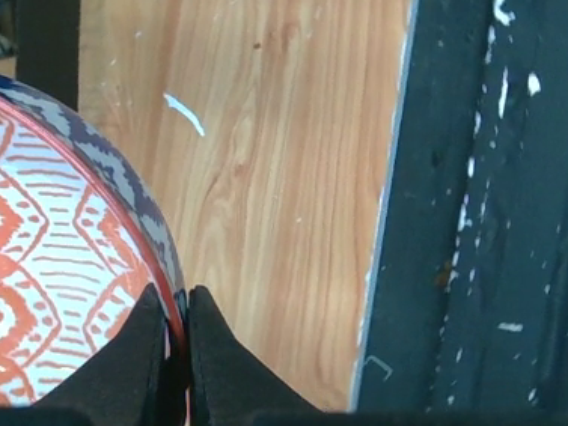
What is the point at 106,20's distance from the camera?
1.201 feet

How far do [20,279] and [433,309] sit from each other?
0.20 m

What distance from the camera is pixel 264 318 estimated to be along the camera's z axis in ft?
1.10

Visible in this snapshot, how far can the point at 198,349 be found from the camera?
0.329ft

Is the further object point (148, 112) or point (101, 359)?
point (148, 112)

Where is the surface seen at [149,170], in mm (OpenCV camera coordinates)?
(-76, -24, 357)

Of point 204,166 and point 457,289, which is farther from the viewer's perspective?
point 204,166

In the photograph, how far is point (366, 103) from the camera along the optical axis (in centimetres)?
32.0

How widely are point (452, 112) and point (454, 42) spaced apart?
0.104ft

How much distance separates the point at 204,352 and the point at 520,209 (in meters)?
0.23

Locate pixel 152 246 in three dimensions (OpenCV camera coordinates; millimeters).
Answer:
(-24, 6, 116)

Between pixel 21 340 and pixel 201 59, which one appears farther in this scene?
pixel 201 59

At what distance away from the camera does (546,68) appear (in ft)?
0.97

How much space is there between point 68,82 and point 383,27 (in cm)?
16.3

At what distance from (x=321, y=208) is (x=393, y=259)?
0.04m

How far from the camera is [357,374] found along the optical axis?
0.32 metres

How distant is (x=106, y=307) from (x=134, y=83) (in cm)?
22.2

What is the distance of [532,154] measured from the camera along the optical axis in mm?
298

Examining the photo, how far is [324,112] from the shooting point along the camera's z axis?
1.071 feet

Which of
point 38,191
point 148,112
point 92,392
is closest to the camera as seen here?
point 92,392

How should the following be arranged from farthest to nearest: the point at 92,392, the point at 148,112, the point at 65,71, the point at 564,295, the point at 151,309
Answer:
1. the point at 148,112
2. the point at 65,71
3. the point at 564,295
4. the point at 151,309
5. the point at 92,392

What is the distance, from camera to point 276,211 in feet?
1.10

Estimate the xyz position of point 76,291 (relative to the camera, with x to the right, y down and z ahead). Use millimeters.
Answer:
(-55, 21, 167)
